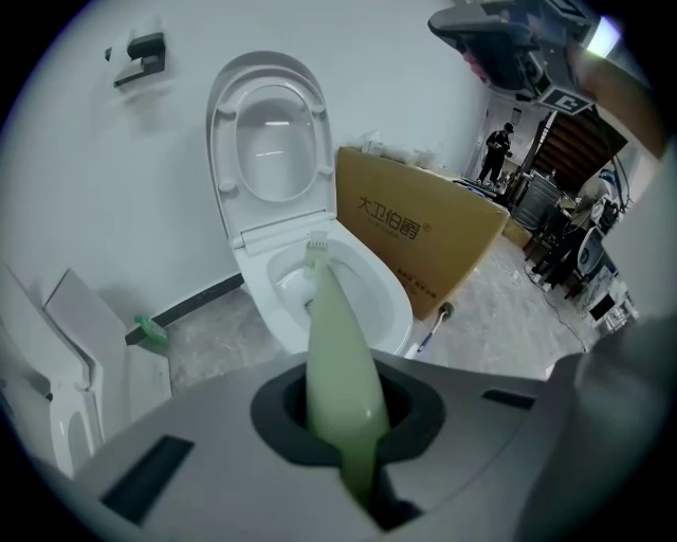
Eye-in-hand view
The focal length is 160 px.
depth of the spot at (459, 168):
207 cm
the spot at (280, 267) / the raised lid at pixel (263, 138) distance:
38 cm
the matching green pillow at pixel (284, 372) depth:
not in frame
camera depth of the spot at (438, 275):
59 cm
